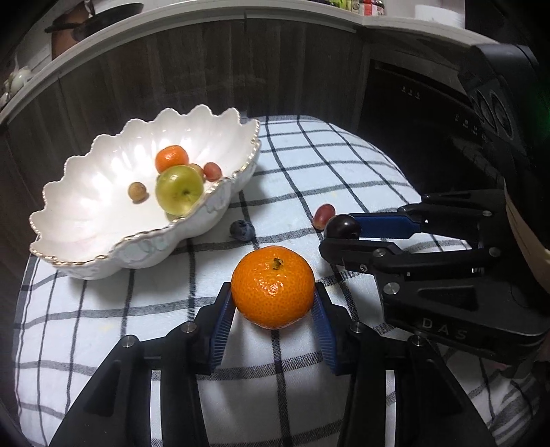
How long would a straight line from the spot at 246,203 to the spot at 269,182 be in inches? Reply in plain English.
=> The spot at 246,203 and the spot at 269,182 are 1.7 inches apart.
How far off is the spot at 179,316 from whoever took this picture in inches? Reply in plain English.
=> The camera's distance to the spot at 179,316 comes out to 5.4 inches.
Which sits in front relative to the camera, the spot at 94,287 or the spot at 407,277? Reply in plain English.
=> Depth-wise, of the spot at 94,287 and the spot at 407,277, the nearer is the spot at 407,277.
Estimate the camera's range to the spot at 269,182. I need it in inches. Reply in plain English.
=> The spot at 269,182 sits 9.5 inches from the camera.
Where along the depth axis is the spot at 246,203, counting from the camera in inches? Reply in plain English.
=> In camera coordinates, the spot at 246,203 has a depth of 8.6 inches.
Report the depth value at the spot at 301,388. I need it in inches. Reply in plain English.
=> In this image, the depth of the spot at 301,388 is roughly 4.2 inches.
